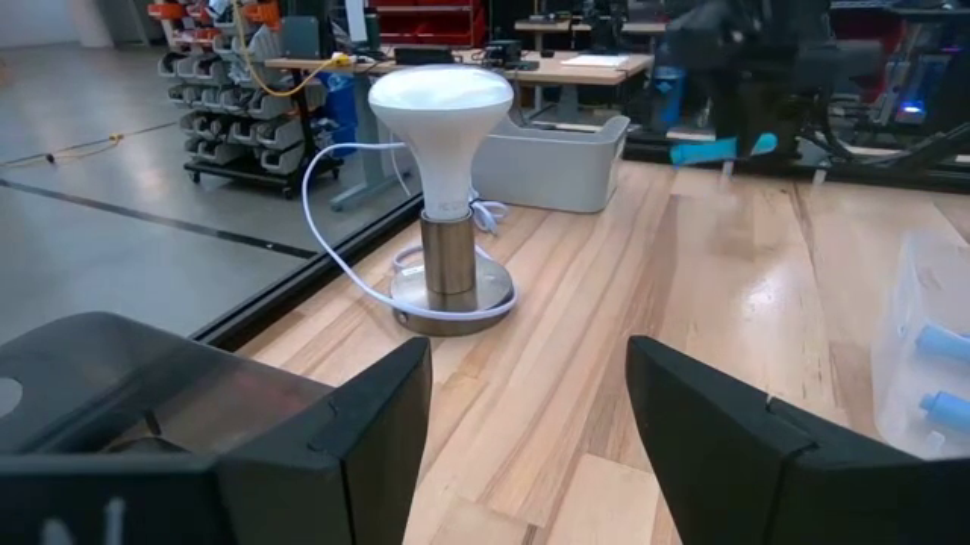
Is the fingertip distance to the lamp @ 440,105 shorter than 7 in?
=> no
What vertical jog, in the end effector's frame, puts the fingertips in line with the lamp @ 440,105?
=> up 2.1 in
